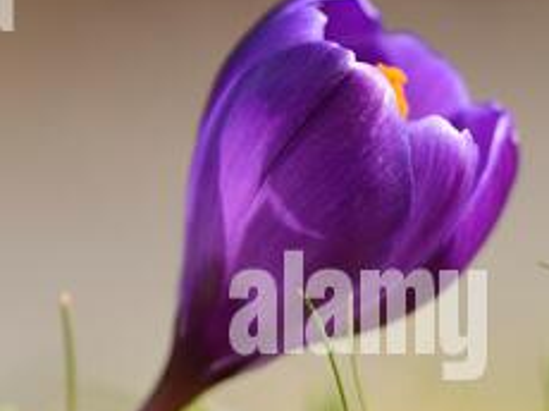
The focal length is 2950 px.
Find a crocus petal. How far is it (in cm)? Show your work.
Location: (306, 185)
Endpoints: (216, 378), (364, 65)
Apparent size = √((364 − 216)² + (378 − 65)²) = 346 px
Real size ≈ 4.0 cm
Distance from the camera = focal length × real size ÷ apparent size = 2950 × 4.0 ÷ 346 = 34.1 cm
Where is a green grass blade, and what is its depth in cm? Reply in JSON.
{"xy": [68, 405], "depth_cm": 36.2}
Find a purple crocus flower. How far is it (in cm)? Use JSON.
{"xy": [318, 180], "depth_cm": 33.9}
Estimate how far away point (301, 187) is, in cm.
34.0
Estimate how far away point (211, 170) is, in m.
0.353
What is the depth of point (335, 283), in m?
0.339
